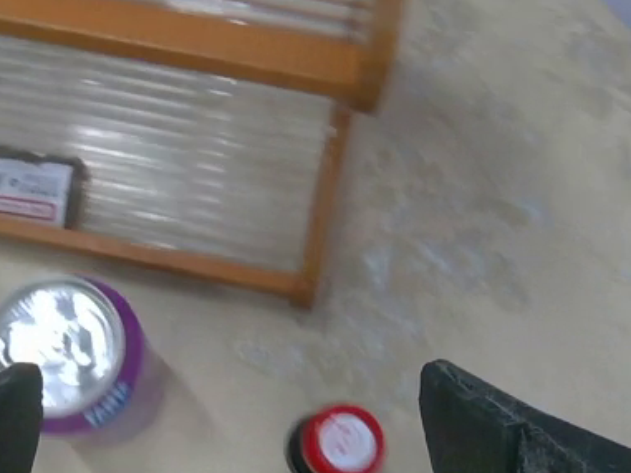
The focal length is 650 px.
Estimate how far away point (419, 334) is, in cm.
36.7
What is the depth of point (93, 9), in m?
0.236
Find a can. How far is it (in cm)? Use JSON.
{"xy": [67, 324], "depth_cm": 25.0}
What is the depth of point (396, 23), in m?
0.217
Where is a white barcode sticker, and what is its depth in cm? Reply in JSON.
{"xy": [12, 187], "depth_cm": 36.5}
